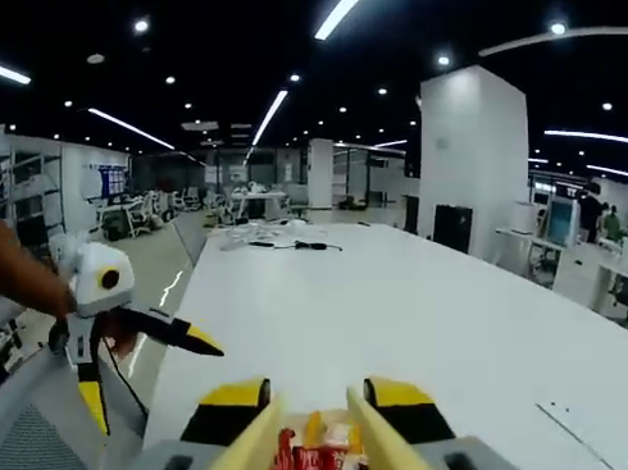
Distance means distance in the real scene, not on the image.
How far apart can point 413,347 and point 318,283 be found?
376mm

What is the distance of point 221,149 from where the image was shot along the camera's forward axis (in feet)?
19.541

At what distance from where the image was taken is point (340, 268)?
0.936 metres

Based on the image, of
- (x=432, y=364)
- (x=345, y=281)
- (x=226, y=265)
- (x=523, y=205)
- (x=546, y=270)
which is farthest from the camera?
(x=546, y=270)

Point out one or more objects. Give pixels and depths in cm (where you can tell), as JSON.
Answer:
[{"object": "white pillar", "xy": [469, 158], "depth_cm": 249.7}, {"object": "grey mesh chair", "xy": [22, 466]}]

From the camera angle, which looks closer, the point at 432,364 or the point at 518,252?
the point at 432,364

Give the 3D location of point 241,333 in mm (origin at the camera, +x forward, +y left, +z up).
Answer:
(513, 150, -200)

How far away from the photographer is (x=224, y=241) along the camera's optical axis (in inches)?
49.97

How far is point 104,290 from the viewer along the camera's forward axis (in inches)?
8.23

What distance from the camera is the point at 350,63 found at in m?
3.032

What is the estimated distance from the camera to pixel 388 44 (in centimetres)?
243.7

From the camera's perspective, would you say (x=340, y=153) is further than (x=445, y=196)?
Yes

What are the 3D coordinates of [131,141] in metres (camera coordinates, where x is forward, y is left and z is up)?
(5.467, 4.632, 2.521)

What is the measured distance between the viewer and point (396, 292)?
2.398 feet

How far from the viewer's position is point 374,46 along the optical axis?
2.548 meters

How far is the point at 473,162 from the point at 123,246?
18.568 feet

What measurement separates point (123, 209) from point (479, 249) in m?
6.056

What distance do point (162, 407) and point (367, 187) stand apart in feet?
18.511
